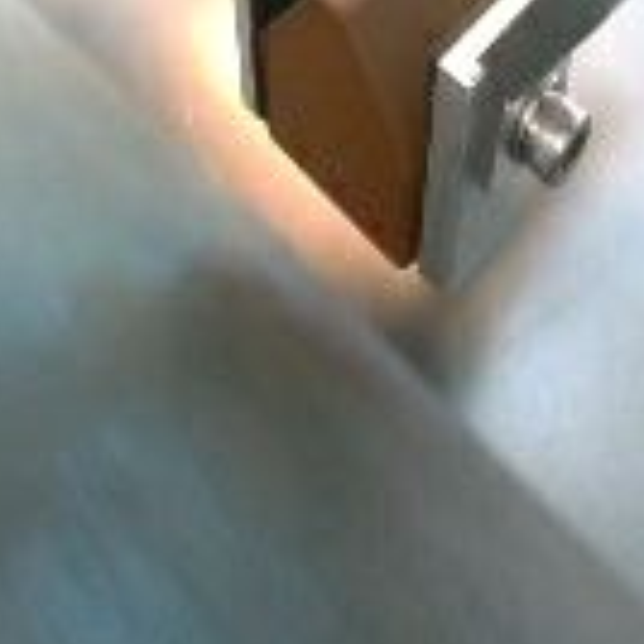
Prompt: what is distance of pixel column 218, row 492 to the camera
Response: It's about 9.8 cm away.

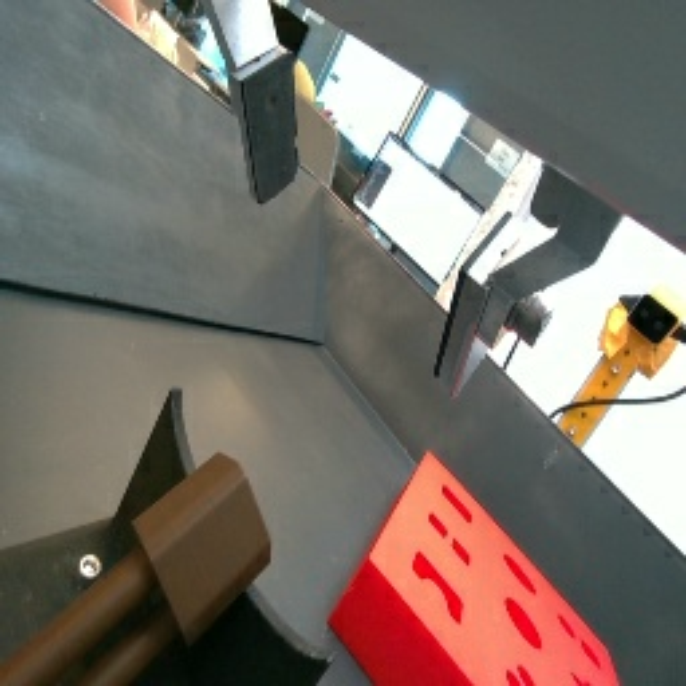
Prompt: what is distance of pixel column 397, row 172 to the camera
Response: It's about 239.7 cm away.

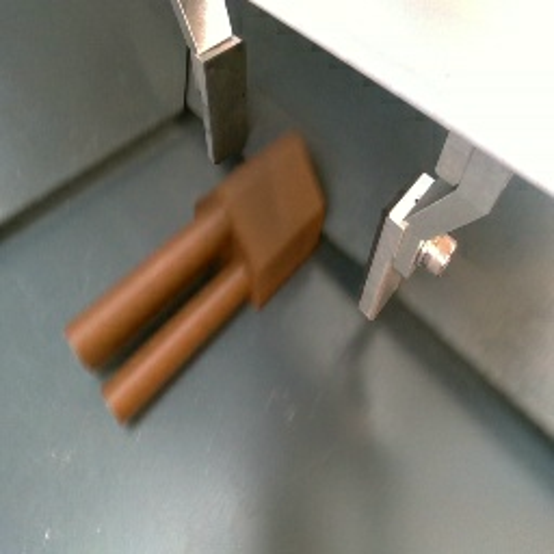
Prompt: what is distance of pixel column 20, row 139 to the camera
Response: It's about 15.2 cm away.

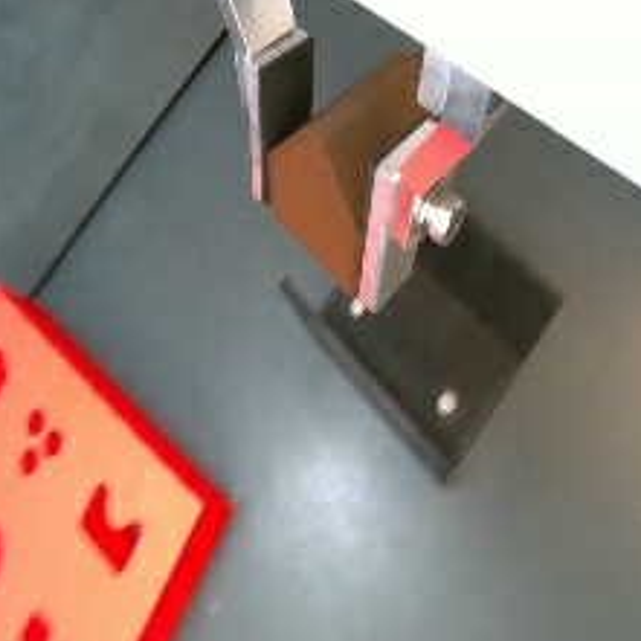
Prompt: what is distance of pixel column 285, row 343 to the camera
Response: It's about 33.3 cm away.

